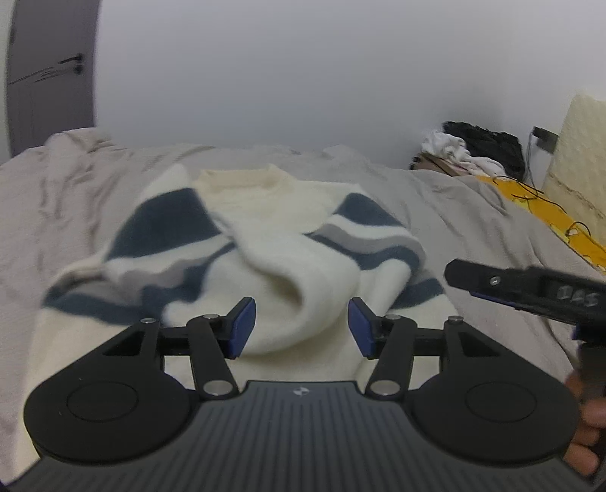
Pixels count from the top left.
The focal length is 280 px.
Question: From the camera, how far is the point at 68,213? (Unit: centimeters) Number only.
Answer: 34.7

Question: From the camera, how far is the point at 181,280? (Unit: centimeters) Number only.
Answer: 27.7

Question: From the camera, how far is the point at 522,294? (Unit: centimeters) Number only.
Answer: 11.4

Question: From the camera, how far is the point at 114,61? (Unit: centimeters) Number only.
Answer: 86.4

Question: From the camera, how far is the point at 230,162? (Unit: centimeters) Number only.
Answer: 63.6

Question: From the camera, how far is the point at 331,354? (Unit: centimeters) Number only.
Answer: 25.7

